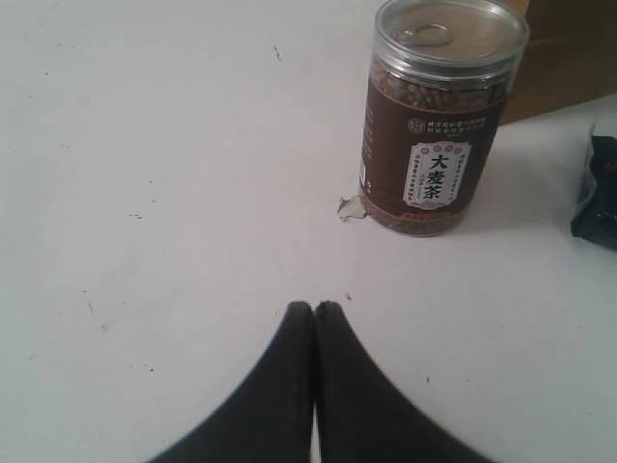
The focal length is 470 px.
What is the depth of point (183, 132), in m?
0.38
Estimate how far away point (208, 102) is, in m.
0.41
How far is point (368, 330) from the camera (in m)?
0.25
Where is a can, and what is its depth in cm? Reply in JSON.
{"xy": [440, 115], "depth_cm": 23.0}
